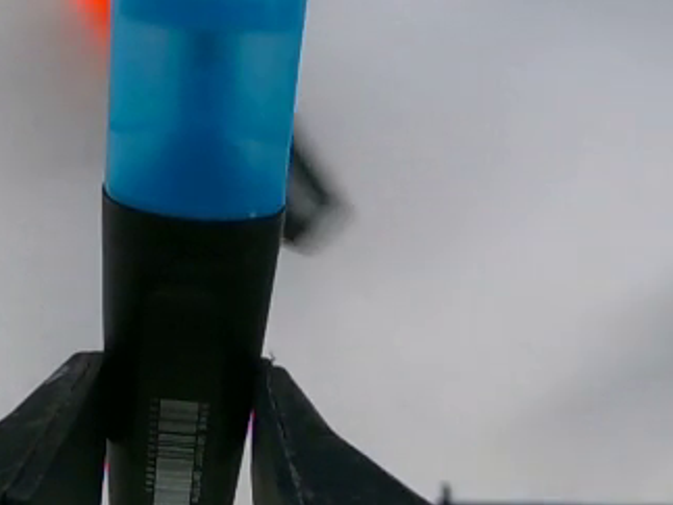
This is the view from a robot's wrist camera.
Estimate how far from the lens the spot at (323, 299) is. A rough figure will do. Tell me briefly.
About 289 mm from the camera.
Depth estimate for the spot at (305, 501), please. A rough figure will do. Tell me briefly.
Close to 82 mm.
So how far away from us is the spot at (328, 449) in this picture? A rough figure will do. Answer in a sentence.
The depth is 99 mm.
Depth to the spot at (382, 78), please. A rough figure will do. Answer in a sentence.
It's about 280 mm away.
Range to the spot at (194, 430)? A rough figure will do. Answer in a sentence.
It's about 131 mm away.
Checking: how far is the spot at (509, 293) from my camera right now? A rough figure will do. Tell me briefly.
Roughly 337 mm.
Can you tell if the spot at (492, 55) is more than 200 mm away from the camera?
Yes.
